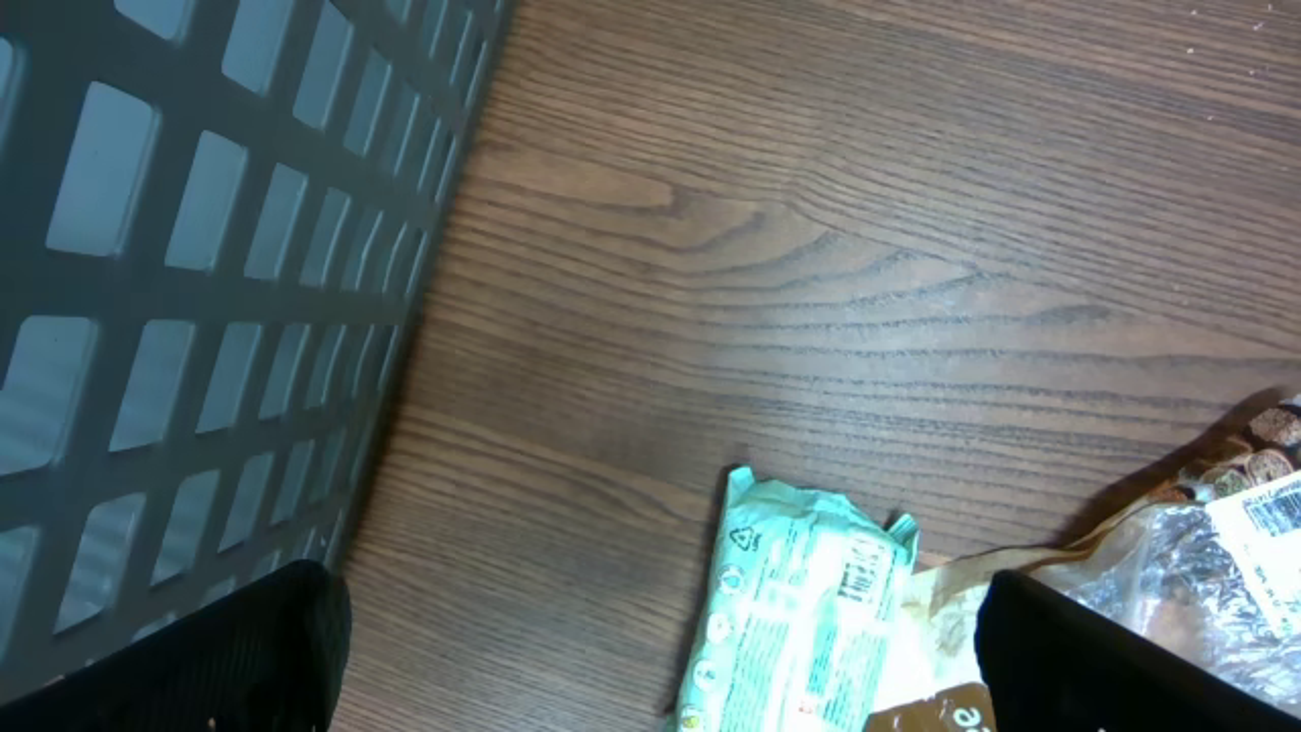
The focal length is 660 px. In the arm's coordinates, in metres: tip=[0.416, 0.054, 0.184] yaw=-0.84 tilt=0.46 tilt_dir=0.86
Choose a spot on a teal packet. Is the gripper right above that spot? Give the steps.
Teal packet: at (810, 570)
Going straight down, the gripper lands at: (678, 447)
Offset right in the picture ~ 0.052 m
Offset up in the picture ~ -0.045 m
Picture right, in the arm's axes = (cos(yaw), sin(yaw)) = (cos(-0.84), sin(-0.84)) = (0.667, -0.745)
Picture up, in the arm's axes = (-sin(yaw), cos(yaw)) = (0.745, 0.667)
Move = offset right * picture right + offset up * picture up = 0.052 * (0.667, -0.745) + (-0.045) * (0.745, 0.667) = (0.001, -0.069) m
Target = tip + move = (0.416, 0.054) + (0.001, -0.069) = (0.417, -0.015) m
Distance to move = sqrt(0.001**2 + (-0.069)**2) = 0.069 m
Lined up (within 0.02 m)? 0.069 >= 0.02, so no
